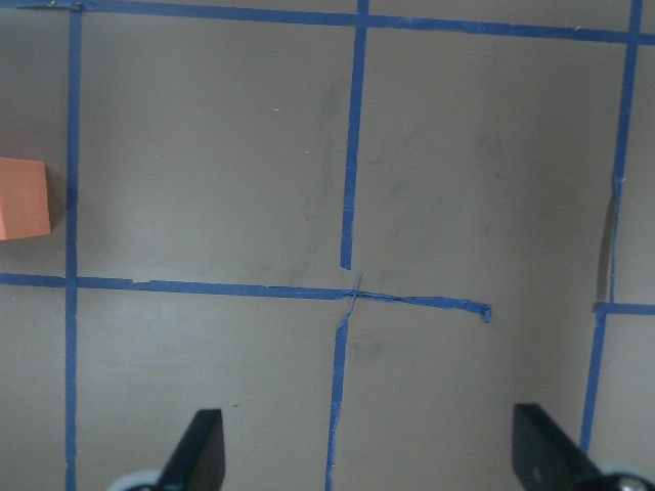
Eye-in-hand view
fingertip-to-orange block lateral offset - Left by 10.3 in
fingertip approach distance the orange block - 9.1 in
